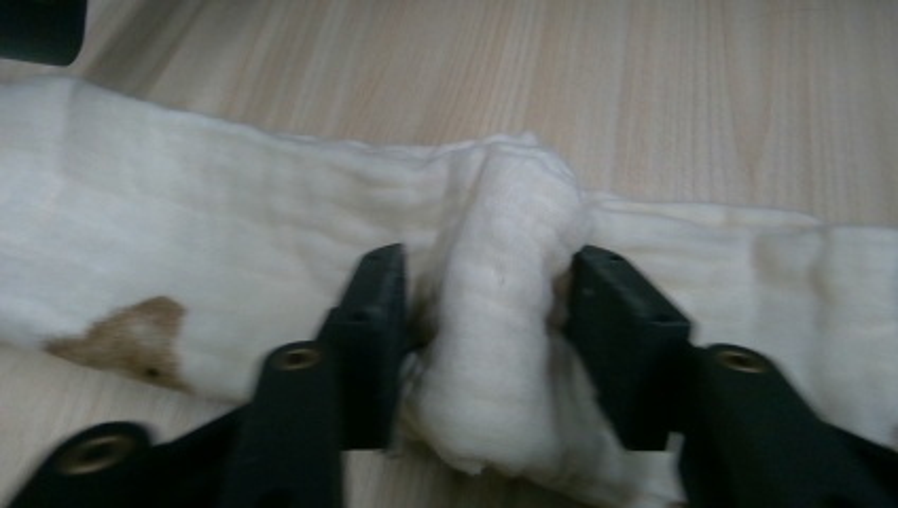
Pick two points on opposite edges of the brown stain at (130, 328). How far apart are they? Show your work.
Actual size: about 1.4 cm
Endpoints: (119, 370), (137, 303)
Size in the image = sqrt((137 - 119)^2 + (370 - 303)^2) = 69 px
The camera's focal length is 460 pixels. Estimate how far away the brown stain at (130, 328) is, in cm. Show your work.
Depth = focal length * actual size / size in the image = 460 * 1.4 / 69 = 9.3 cm
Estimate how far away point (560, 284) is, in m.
0.095
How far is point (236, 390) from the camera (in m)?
0.089
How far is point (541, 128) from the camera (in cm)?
13.9
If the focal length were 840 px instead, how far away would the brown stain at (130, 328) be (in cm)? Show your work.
Depth = focal length * actual size / size in the image = 840 * 1.4 / 69 = 17.0 cm
